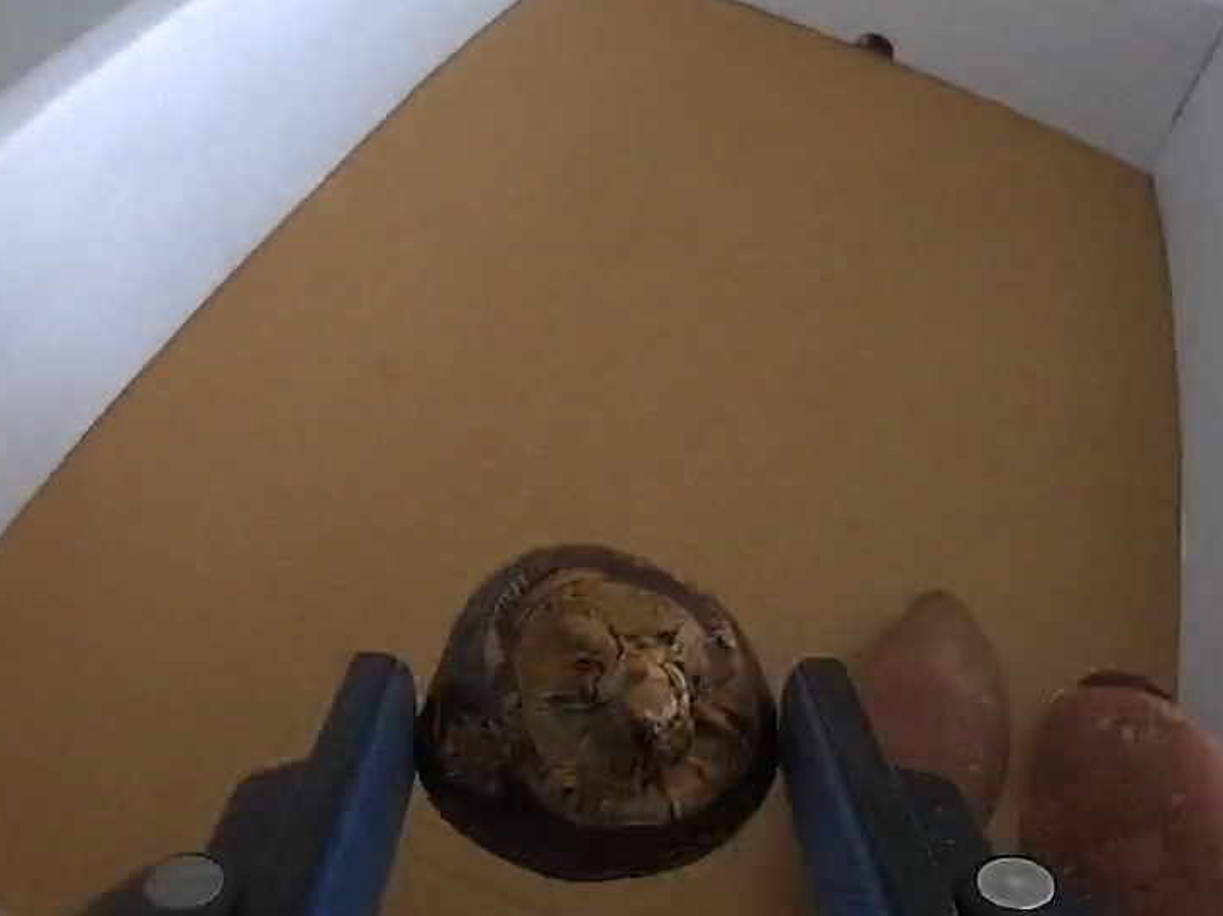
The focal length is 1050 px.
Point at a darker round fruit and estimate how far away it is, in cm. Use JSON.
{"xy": [598, 711], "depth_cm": 10.0}
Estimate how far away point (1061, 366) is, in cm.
32.0
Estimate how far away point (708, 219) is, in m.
0.334
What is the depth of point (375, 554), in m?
0.236
